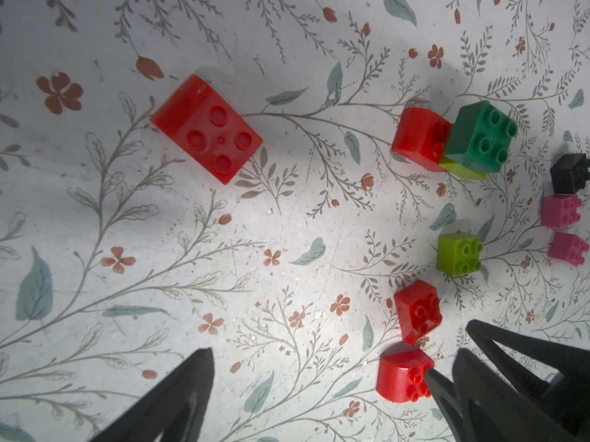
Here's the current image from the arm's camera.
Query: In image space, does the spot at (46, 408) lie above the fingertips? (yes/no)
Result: No.
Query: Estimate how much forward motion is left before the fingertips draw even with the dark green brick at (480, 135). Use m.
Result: Approximately 0.096 m.
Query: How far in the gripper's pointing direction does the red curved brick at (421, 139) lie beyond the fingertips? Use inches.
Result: The red curved brick at (421, 139) is 4.9 in ahead.
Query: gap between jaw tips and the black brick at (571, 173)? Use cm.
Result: About 33.5 cm straight-line.
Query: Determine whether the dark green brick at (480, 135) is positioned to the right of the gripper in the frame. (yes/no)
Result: Yes
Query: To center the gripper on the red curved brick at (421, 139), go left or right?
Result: I'm going with right.
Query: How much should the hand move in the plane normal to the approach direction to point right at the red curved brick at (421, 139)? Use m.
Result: Aligning the claw with the red curved brick at (421, 139) in the gripper's own frame takes 0.067 m to the right and 0.056 m up.
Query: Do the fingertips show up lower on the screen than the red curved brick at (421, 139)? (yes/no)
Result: Yes.
